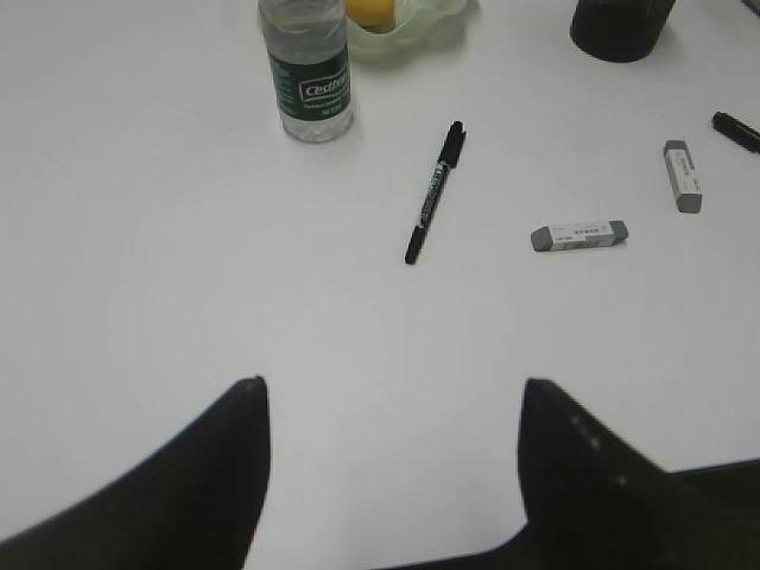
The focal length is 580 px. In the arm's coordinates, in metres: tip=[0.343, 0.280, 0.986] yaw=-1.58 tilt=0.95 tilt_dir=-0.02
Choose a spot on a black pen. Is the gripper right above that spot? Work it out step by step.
Black pen: pixel (455, 139)
Going straight down, the gripper lands at: (373, 561)
Offset right in the picture ≈ 0.059 m
Offset up in the picture ≈ 0.299 m
Picture right, in the arm's axes = (cos(yaw), sin(yaw)) = (cos(-1.58), sin(-1.58)) = (-0.009, -1.000)
Picture up, in the arm's axes = (-sin(yaw), cos(yaw)) = (1.000, -0.009)
Move = offset right × picture right + offset up × picture up = 0.059 × (-0.009, -1.000) + 0.299 × (1.000, -0.009) = (0.298, -0.062) m
Target = tip + move = (0.343, 0.280) + (0.298, -0.062) = (0.641, 0.218) m
Length of the move = √(0.298² + (-0.062)²) = 0.304 m
Lined up (within 0.02 m)? 0.304 ≥ 0.02, so no
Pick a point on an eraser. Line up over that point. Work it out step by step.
Eraser: pixel (686, 190)
Going straight down, the gripper lands at: (373, 561)
Offset right in the picture ≈ 0.226 m
Offset up in the picture ≈ 0.247 m
Picture right, in the arm's axes = (cos(yaw), sin(yaw)) = (cos(-1.58), sin(-1.58)) = (-0.009, -1.000)
Picture up, in the arm's axes = (-sin(yaw), cos(yaw)) = (1.000, -0.009)
Move = offset right × picture right + offset up × picture up = 0.226 × (-0.009, -1.000) + 0.247 × (1.000, -0.009) = (0.245, -0.228) m
Target = tip + move = (0.343, 0.280) + (0.245, -0.228) = (0.588, 0.052) m
Length of the move = √(0.245² + (-0.228)²) = 0.335 m
Lined up before the move (within 0.02 m)? 0.335 ≥ 0.02, so no
